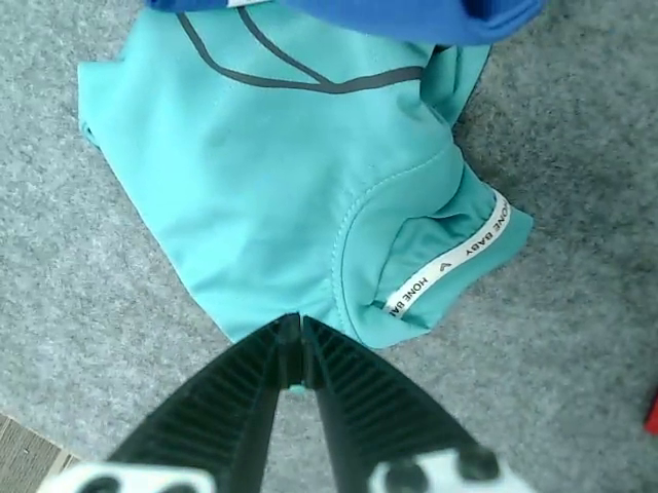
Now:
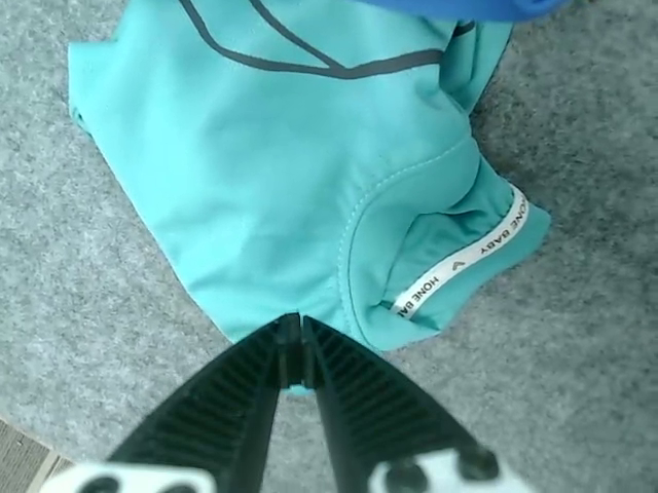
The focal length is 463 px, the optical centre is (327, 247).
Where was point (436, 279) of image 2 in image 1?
[425, 280]
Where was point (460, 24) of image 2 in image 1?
[438, 43]
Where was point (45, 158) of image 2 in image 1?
[56, 170]
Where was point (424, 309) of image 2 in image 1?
[414, 309]
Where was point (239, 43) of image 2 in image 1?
[236, 63]
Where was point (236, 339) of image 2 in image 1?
[237, 339]
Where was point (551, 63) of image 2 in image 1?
[530, 75]
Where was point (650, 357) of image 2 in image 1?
[632, 353]
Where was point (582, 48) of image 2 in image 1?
[558, 61]
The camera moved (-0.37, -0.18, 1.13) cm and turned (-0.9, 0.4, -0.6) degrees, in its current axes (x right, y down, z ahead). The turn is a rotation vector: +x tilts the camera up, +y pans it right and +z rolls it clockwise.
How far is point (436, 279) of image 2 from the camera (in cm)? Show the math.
Match in image 1: (425, 280)
Lens distortion: small
Without the rotation = (425, 280) rotated by (0.9, -0.4, 0.6) degrees = (421, 274)
Disparity in x = 421 - 436 = -15 px
Pixels from centre = 421 - 327 = 94 px
Depth = (focal length * move right - pixels from centre * move ahead) / disparity = (463 * (-0.37) - 94 * 1.13) / (-15) = (-171.31 - 106.22) / (-15) = -277.53 / (-15) = 18.5 cm
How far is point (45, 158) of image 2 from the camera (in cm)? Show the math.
Match in image 1: (56, 170)
Lens distortion: small
Without the rotation = (56, 170) rotated by (0.9, -0.4, 0.6) degrees = (52, 159)
Disparity in x = 52 - 45 = 7 px, too small to triangulate
Depth by eye ≈ 20.5 cm
